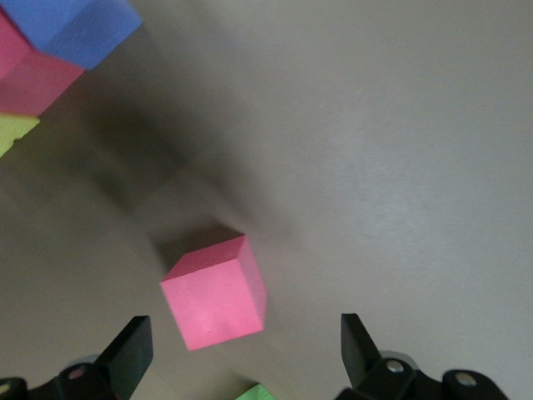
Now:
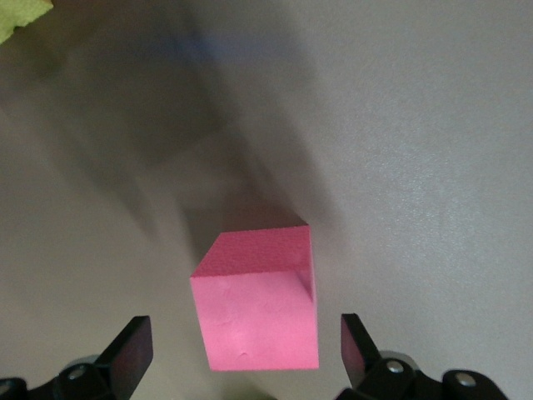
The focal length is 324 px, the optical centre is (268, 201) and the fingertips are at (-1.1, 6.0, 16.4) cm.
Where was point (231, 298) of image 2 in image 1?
[191, 291]
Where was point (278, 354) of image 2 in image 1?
[232, 326]
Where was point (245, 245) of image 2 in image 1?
[199, 256]
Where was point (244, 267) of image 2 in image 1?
[197, 267]
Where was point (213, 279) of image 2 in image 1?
[176, 280]
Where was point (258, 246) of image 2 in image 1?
[208, 254]
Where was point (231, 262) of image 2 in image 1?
[188, 267]
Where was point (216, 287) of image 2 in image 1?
[180, 285]
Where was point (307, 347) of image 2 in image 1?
[251, 316]
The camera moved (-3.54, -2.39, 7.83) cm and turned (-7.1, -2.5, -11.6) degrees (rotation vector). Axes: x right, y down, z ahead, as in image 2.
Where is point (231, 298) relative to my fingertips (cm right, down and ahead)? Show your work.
Match in image 1: (191, 291)
Lens distortion: small
With the camera's turn undone = (191, 291) rotated by (7.1, 2.5, 11.6) degrees = (195, 233)
Disparity in y = 233 - 298 = -65 px
Pixels from centre = 233 - 201 = 32 px
Depth = (focal length · move down - pixels from centre · move ahead) / disparity = (324 · (-2.39) - 32 · 7.83) / (-65) = (-774.36 - 250.56) / (-65) = -1024.92 / (-65) = 15.8 cm
Right of the camera = (x - centre x) · depth / focal length = (231 - 268) · 15.8 / 324 = -1.8 cm
Down from the camera = (y - centre y) · depth / focal length = (298 - 201) · 15.8 / 324 = 4.7 cm
From the fingertips = (right, down, depth) - fingertips = (-1.8, 4.7, 15.8) - (-1.1, 6.0, 16.4) = (-0.7, -1.3, -0.6) cm
Between the fingers? maybe
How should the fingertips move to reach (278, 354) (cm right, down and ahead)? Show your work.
Match in image 1: (232, 326)
Lens distortion: small
With the camera's turn undone = (232, 326) rotated by (7.1, 2.5, 11.6) degrees = (228, 274)
Disparity in y = 274 - 354 = -80 px
Pixels from centre = 274 - 201 = 73 px
Depth = (focal length · move down - pixels from centre · move ahead) / disparity = (324 · (-2.39) - 73 · 7.83) / (-80) = (-774.36 - 571.59) / (-80) = -1345.95 / (-80) = 16.8 cm
Right of the camera = (x - centre x) · depth / focal length = (278 - 268) · 16.8 / 324 = 0.5 cm
Down from the camera = (y - centre y) · depth / focal length = (354 - 201) · 16.8 / 324 = 7.9 cm
From the fingertips = (right, down, depth) - fingertips = (0.5, 7.9, 16.8) - (-1.1, 6.0, 16.4) = (1.6, 1.9, 0.4) cm
Between the fingers? no
